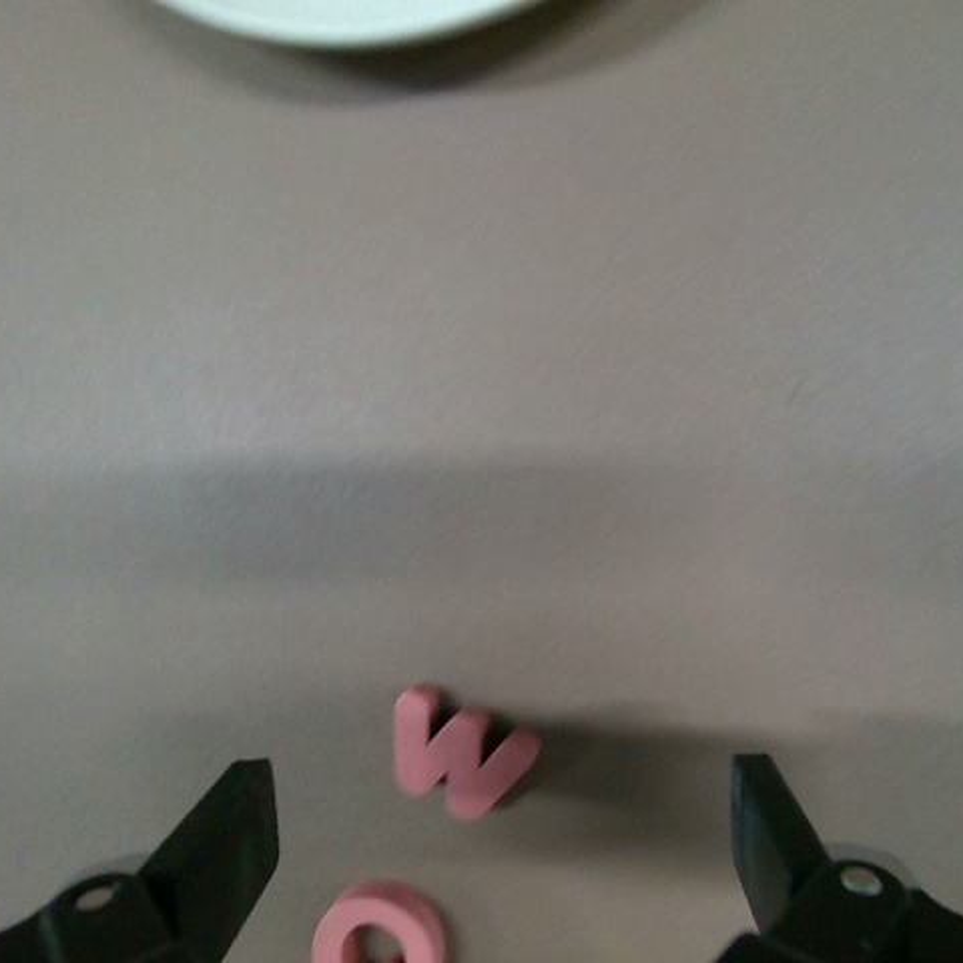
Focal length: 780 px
1. Work out how far the red round uppercase letter at (x=382, y=929) is from the camera's viewpoint. Answer in millimeters. No need to be exact.
202 millimeters
2. Estimate how far the red round uppercase letter at (x=382, y=929) sits to the left or right of the gripper tips. Answer in millimeters. No need to be exact.
left: 35 millimeters
